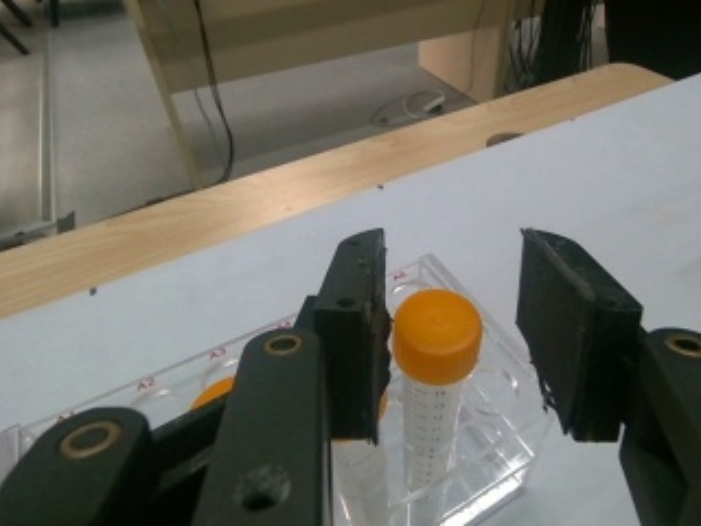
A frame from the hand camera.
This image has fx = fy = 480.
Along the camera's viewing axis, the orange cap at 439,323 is 9.4 centimetres out.
